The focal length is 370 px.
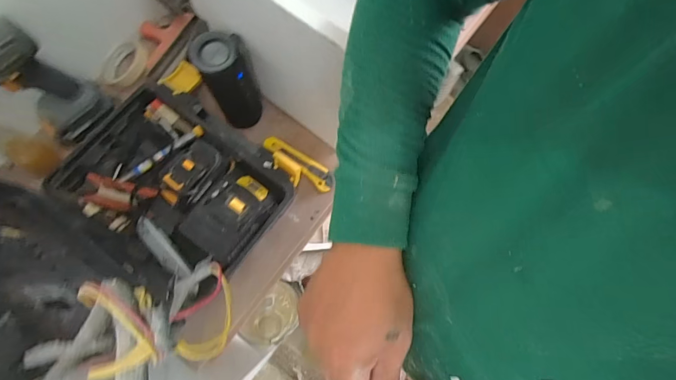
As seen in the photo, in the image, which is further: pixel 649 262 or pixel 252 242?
pixel 252 242

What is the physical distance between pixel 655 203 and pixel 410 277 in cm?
17.1

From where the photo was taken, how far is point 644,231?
0.512 ft

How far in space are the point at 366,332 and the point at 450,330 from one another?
60mm

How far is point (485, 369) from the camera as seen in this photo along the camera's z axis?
24.8 centimetres

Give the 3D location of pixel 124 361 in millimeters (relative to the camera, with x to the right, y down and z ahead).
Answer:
(-144, 115, 248)

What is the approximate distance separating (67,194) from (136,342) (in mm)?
459

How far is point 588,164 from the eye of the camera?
169mm

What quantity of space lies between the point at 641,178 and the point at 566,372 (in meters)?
0.121

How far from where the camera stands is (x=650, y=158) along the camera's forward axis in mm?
150

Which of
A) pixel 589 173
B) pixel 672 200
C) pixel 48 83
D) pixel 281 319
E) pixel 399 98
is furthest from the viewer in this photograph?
pixel 281 319

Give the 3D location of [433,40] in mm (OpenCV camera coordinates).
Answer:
(74, -116, 285)

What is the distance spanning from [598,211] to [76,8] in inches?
33.54

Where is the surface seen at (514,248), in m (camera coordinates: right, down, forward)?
(0.100, 0.033, 0.208)

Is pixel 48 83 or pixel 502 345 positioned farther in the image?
pixel 48 83

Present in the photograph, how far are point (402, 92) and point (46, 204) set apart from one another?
0.568 metres

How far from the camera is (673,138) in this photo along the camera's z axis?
14.3 centimetres

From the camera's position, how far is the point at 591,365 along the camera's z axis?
196mm

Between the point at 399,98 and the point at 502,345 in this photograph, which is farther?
the point at 399,98

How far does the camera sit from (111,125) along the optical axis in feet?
2.029

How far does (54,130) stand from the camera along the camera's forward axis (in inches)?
24.94

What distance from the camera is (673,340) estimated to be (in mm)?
159

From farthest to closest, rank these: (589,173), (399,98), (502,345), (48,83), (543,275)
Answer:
1. (48,83)
2. (399,98)
3. (502,345)
4. (543,275)
5. (589,173)
